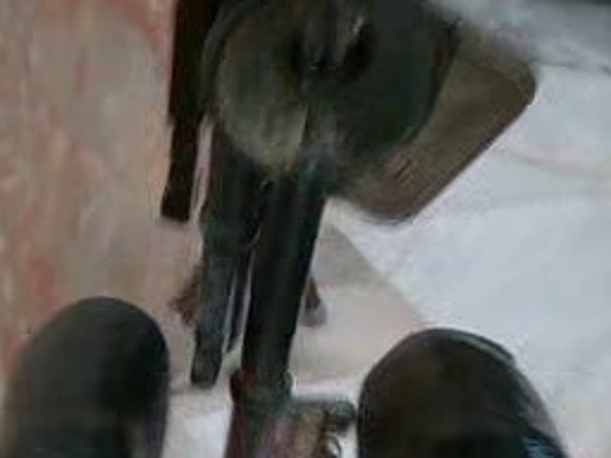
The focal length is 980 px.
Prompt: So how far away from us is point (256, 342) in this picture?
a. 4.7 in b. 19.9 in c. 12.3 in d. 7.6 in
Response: a.

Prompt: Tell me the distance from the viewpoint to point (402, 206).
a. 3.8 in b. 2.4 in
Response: a.

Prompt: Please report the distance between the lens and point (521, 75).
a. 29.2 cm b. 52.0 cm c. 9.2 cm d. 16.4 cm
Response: c.

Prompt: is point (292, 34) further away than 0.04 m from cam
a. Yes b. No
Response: a.

